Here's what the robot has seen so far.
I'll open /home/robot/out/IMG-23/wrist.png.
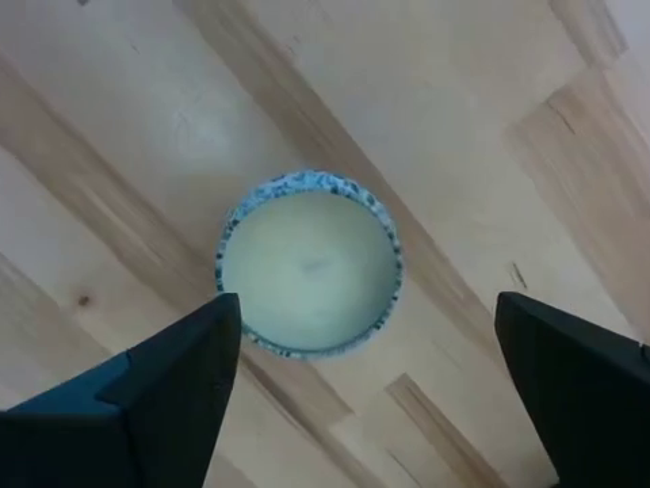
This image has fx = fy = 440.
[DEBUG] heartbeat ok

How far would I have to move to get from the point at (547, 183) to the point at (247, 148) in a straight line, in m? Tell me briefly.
They're about 0.114 m apart.
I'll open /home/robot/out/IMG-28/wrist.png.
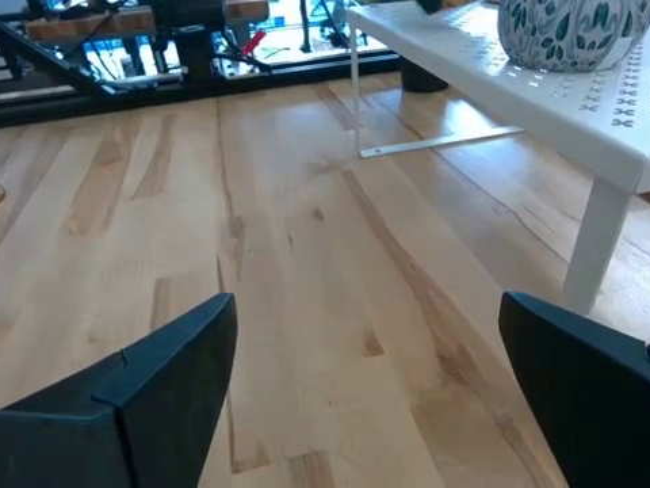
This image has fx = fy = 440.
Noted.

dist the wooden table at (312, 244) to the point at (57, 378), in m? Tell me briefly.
My estimate is 0.177 m.
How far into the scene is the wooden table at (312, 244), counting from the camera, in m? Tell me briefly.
Roughly 0.329 m.
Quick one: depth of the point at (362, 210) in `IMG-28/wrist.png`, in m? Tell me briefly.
Close to 0.361 m.
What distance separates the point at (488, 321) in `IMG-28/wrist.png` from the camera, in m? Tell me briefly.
Looks like 0.255 m.
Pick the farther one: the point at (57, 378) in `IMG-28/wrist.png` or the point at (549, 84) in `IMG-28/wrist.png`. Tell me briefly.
The point at (57, 378) in `IMG-28/wrist.png` is farther.
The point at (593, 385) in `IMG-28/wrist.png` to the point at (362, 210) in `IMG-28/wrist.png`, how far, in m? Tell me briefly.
Around 0.292 m, point to point.
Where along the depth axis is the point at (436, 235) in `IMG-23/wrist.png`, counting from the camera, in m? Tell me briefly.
Roughly 0.170 m from the viewpoint.
